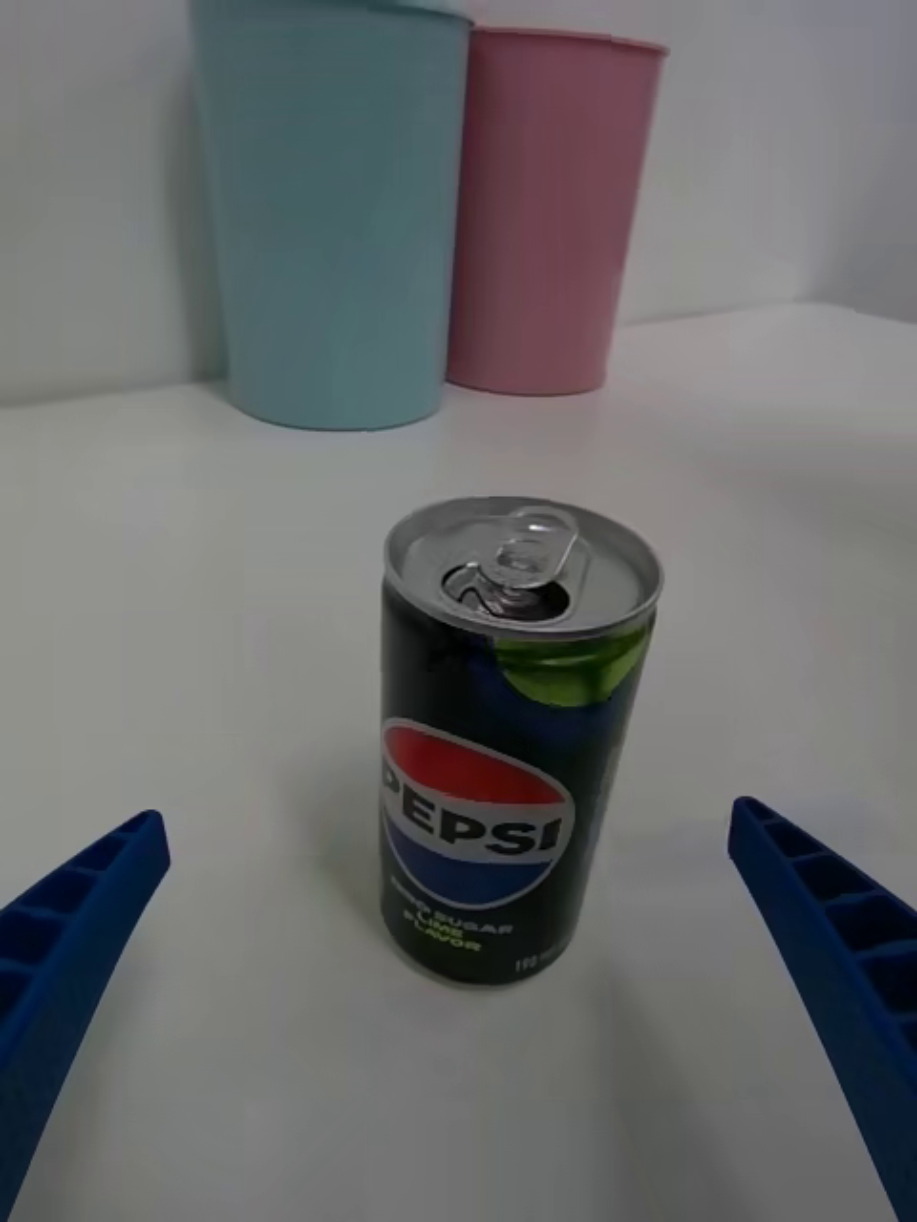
Distance between the light blue bin seen at 335,163 and the can seen at 511,669 please
I'd say 38.0 cm.

I'm curious how wide the can seen at 511,669 is.
4.7 cm or so.

So how far away from us is the light blue bin in this picture?
Around 40.0 cm.

How long is the can seen at 511,669, as best you can tell?
It comes to about 11.1 cm.

